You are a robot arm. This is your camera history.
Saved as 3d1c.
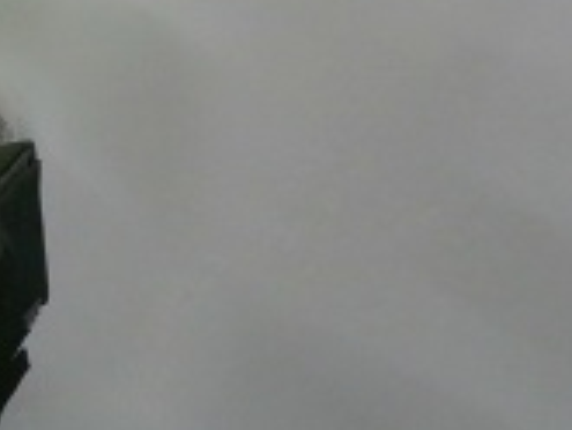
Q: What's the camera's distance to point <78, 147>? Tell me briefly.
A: Close to 20.6 cm.
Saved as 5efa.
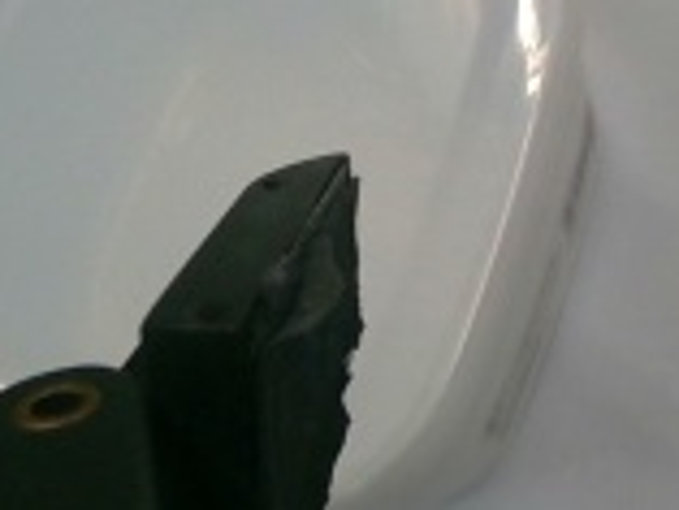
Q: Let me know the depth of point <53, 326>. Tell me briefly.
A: 17.4 cm.
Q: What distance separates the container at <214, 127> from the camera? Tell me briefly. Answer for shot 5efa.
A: 17.2 cm from the camera.
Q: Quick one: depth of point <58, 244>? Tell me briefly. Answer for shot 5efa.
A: Approximately 17.7 cm.
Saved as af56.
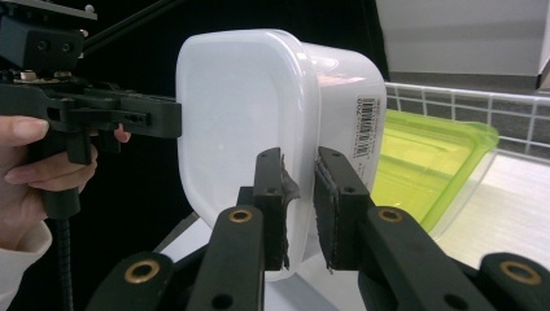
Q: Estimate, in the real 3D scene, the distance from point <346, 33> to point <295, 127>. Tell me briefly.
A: Estimated: 149.7 cm.
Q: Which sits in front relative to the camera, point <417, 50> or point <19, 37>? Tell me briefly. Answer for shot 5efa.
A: I'd say point <417, 50>.
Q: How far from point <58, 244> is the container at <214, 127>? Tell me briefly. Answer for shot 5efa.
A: Estimated: 3.4 cm.
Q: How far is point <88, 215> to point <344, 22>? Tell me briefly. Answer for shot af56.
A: roughly 141.4 cm
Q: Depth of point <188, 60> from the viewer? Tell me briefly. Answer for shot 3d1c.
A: The depth is 21.2 cm.
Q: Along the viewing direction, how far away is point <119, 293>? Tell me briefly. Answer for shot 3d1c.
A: About 19.5 cm from the camera.
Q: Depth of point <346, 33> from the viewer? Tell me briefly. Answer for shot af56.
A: Point <346, 33> sits about 141.8 cm away.
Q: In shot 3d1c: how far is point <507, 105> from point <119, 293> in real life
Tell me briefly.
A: About 11.4 cm apart.
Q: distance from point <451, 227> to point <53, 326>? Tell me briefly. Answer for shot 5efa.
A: Somewhere around 7.1 cm.
